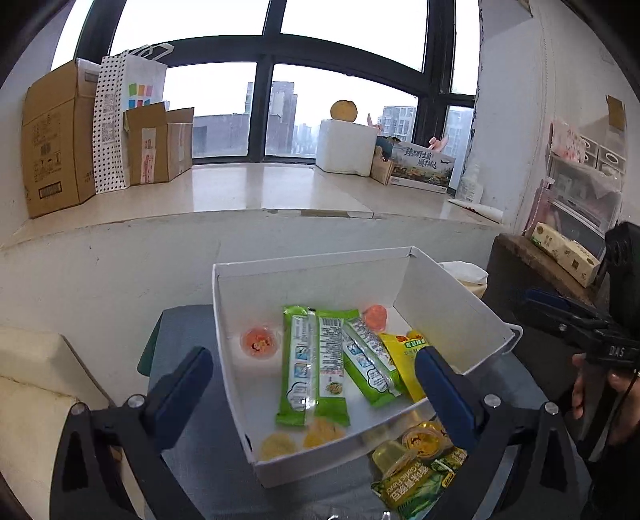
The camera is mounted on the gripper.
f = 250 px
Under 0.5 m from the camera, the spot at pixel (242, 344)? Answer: Yes
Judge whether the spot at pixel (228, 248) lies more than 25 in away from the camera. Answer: No
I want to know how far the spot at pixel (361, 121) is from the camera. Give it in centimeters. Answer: About 81.9 cm from the camera.
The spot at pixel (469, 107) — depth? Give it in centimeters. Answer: Estimated at 67.8 cm.
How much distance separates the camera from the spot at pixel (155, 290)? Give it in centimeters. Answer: The depth is 39.0 cm.
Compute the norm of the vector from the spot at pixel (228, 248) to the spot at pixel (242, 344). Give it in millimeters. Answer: That's roughly 175 mm.
